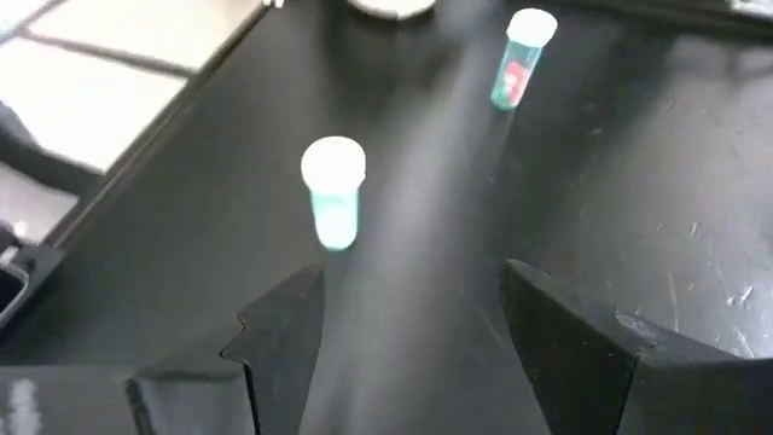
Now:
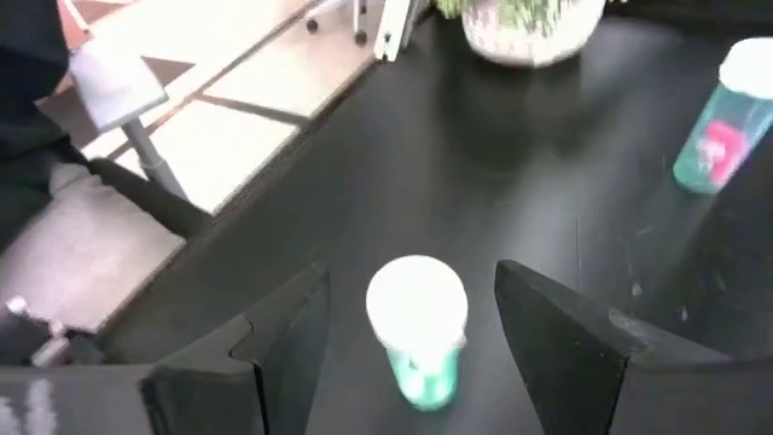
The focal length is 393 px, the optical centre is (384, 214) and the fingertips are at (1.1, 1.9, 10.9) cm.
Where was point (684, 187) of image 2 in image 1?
[497, 107]
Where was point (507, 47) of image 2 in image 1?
[376, 2]
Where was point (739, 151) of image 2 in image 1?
[524, 80]
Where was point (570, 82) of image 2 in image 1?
[427, 31]
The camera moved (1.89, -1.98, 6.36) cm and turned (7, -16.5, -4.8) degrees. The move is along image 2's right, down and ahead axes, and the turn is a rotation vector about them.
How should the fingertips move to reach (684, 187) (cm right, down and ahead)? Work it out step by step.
Match in image 1: (497, 107)
Lens distortion: small
Without the rotation = (497, 107) rotated by (-7, 16.5, 4.8) degrees = (638, 162)
Shift in x = 638 - 684 = -46 px
Pixels from centre = 638 - 384 = 254 px
Depth = (focal length * move right - pixels from centre * move ahead) / shift = (393 * 1.89 - 254 * 6.36) / (-46) = (742.77 - 1615.44) / (-46) = -872.67 / (-46) = 19.0 cm
Right of the camera: about 14.7 cm
Down from the camera: about -1.3 cm
Offset = (right, down, depth) - fingertips = (14.7, -1.3, 19.0) - (1.1, 1.9, 10.9) = (13.6, -3.2, 8.1) cm
Between the fingers? no
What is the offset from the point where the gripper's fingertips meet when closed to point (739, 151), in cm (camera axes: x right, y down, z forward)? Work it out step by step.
Match in image 1: (524, 80)
Lens distortion: small
Without the rotation = (524, 80) rotated by (-7, 16.5, 4.8) degrees = (673, 133)
Shift in x = 673 - 739 = -66 px
Pixels from centre = 673 - 384 = 289 px
Depth = (focal length * move right - pixels from centre * move ahead) / shift = (393 * 1.89 - 289 * 6.36) / (-66) = (742.77 - 1838.04) / (-66) = -1095.27 / (-66) = 16.6 cm
Right of the camera: about 15.2 cm
Down from the camera: about -2.7 cm
Offset = (right, down, depth) - fingertips = (15.2, -2.7, 16.6) - (1.1, 1.9, 10.9) = (14.1, -4.6, 5.7) cm
Between the fingers? no
